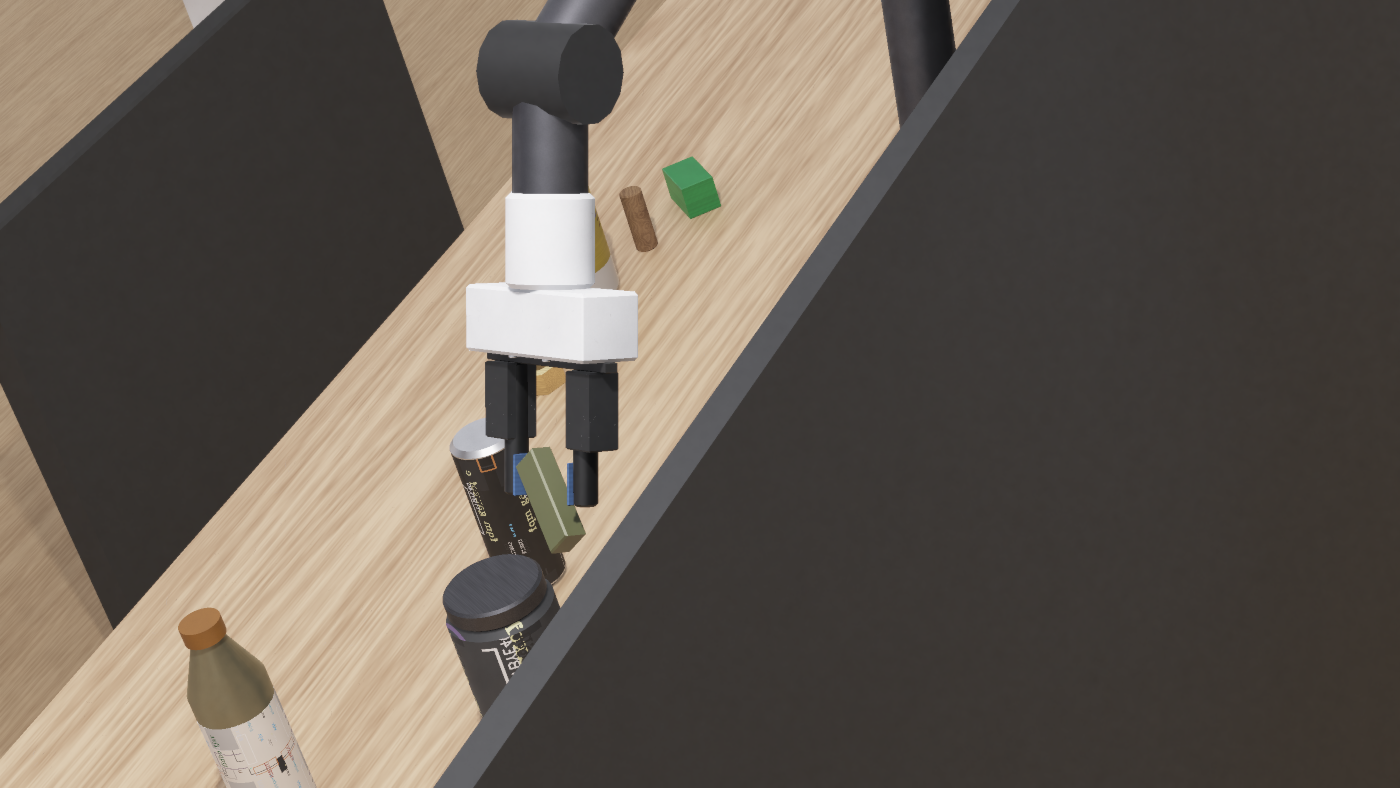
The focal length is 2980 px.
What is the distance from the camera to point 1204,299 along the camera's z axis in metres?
2.16

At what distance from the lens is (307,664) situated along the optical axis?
226.0cm

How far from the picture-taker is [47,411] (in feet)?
11.03

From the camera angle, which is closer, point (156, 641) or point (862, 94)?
point (156, 641)

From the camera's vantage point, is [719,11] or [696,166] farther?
[719,11]

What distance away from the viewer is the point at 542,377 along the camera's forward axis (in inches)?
98.41

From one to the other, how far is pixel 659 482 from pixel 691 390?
3.166 ft

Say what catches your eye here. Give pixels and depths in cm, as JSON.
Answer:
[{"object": "block", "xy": [550, 500], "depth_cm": 173.2}]

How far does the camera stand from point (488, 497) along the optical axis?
220.9cm

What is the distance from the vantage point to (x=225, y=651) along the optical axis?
6.611ft

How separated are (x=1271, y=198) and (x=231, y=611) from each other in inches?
34.44

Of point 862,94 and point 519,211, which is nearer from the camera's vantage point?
point 519,211

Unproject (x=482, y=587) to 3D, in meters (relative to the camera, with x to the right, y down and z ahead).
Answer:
(-0.148, 0.132, 2.025)

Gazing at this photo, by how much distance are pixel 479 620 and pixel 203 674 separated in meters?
0.19

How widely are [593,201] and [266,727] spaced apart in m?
0.52

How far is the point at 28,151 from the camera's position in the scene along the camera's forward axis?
5168 millimetres

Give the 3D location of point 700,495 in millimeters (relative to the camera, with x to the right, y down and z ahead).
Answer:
(0, 51, 1496)

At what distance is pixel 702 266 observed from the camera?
8.623ft
